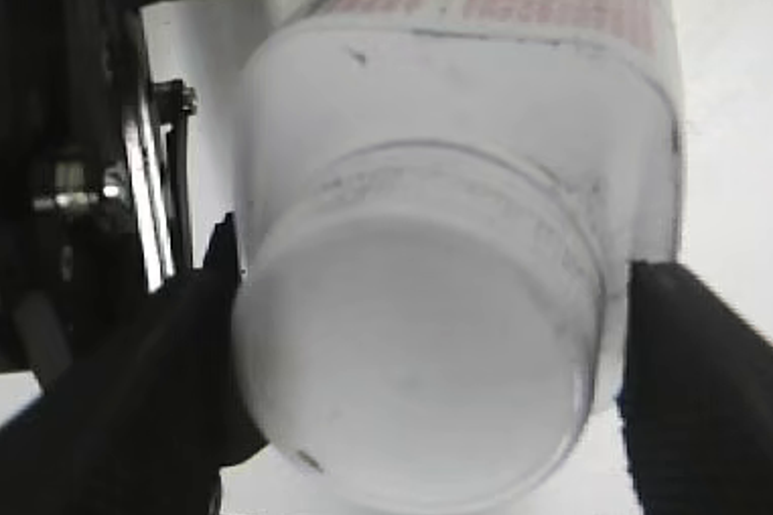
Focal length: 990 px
The white cap has a width of 3 centimetres.
